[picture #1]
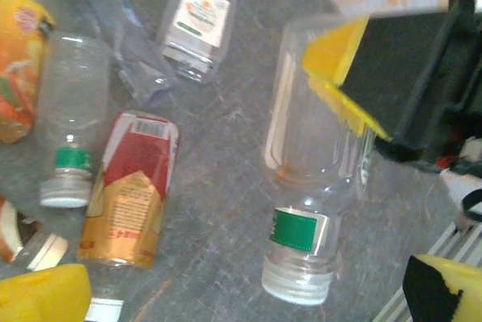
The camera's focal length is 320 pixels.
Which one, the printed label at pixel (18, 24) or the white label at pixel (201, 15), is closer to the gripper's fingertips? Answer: The printed label.
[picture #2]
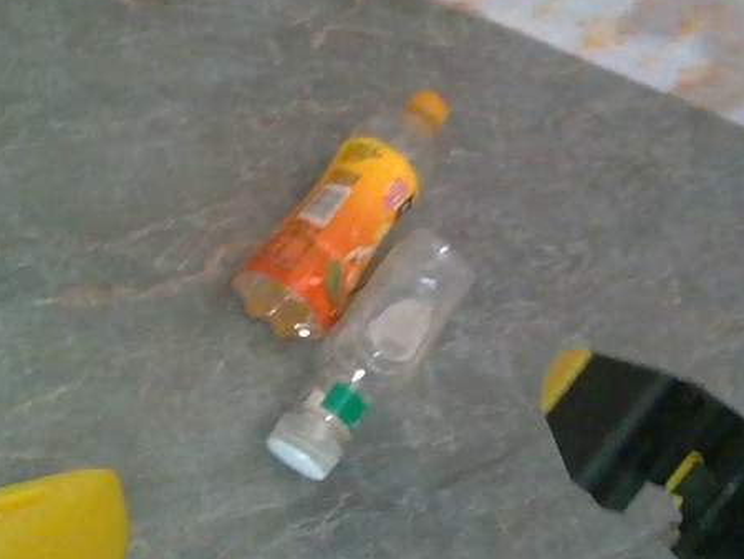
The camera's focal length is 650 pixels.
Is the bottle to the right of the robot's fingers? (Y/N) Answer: N.
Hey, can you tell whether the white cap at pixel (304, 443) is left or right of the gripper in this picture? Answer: Left.
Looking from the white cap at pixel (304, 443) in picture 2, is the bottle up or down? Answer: Up.
